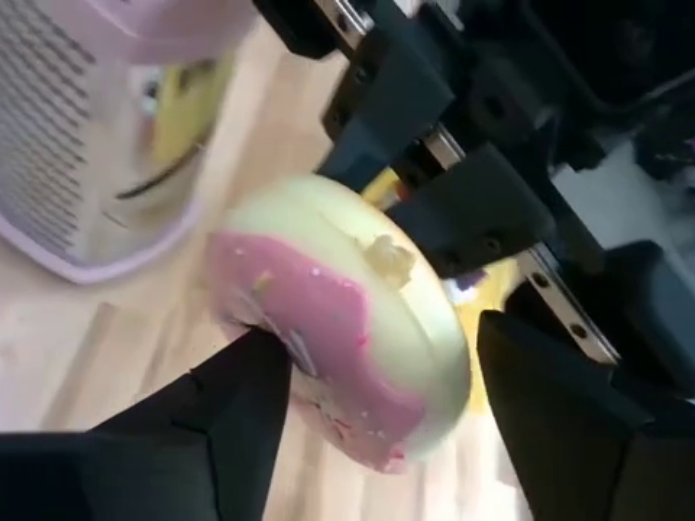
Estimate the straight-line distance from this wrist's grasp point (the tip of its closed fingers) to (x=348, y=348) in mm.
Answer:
23

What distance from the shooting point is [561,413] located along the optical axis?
0.241ft

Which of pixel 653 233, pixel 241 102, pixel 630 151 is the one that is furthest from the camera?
pixel 630 151

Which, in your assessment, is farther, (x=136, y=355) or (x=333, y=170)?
(x=136, y=355)

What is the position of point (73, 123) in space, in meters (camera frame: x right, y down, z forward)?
(-0.119, -0.059, 0.204)

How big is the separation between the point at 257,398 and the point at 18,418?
264 millimetres

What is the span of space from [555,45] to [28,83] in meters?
0.21

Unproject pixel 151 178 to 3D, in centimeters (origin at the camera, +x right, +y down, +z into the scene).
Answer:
(-10.2, -4.3, 24.7)

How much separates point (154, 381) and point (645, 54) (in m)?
0.31

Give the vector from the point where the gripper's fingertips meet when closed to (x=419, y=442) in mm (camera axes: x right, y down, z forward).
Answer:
(3, 20, -12)

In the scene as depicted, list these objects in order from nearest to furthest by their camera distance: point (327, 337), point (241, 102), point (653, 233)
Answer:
point (327, 337)
point (241, 102)
point (653, 233)

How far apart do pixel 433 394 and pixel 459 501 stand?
0.36 m

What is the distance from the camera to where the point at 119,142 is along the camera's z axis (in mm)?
206

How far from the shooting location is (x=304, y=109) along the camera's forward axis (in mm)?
484

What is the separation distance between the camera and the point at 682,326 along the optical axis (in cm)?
11.8

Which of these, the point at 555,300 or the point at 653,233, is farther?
the point at 653,233

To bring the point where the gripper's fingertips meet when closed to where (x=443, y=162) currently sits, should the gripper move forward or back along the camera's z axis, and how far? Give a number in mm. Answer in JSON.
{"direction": "forward", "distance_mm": 28}

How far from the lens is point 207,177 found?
393 mm

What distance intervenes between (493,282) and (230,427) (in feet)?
1.34

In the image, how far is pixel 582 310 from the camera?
139 millimetres

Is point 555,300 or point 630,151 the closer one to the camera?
point 555,300

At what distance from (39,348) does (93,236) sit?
80 millimetres

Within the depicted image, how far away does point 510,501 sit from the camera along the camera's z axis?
42.1 centimetres

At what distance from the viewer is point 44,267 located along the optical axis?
0.993 ft

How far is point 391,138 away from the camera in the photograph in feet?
0.40

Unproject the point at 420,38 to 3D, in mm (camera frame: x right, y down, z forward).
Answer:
(19, -59, 124)

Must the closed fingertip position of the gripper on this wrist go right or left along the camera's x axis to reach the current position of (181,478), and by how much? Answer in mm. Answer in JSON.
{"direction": "left", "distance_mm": 29}
